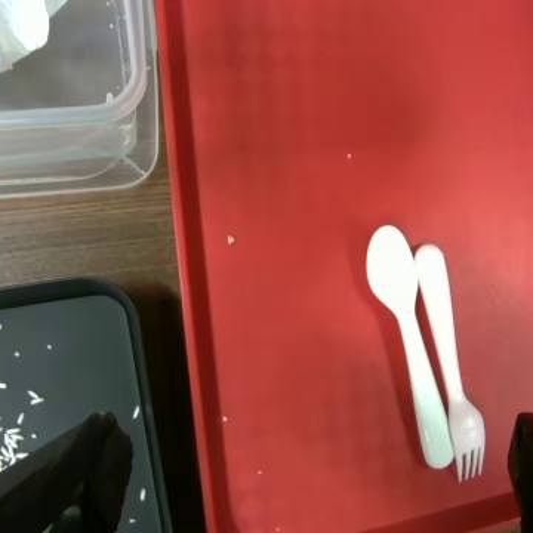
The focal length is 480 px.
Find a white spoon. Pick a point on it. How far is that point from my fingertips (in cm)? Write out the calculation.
Where the fingertips would meet: pixel (315, 438), depth ≈ 9.5 cm
White spoon: pixel (390, 261), depth ≈ 29.7 cm
Forward = object depth - fingertip depth = 29.7 - 9.5 = 20.2 cm
Right of the fingertips ≈ 4.4 cm
Down from the fingertips ≈ -3.8 cm
Straight-line distance = √(forward² + right² + down²) = √(20.2² + 4.4² + (-3.8)²) = 21.0 cm
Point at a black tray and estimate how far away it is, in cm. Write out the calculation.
Position in the image: (68, 319)
Edge pixels: (4, 426), (107, 285)
Apparent size = √((107 - 4)² + (426 - 285)²) = 175 px
True size ≈ 8.8 cm
Depth = focal length · true size / apparent size = 480 · 8.8 / 175 = 24.1 cm
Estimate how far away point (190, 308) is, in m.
0.259
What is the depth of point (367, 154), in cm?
30.6
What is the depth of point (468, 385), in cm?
32.2
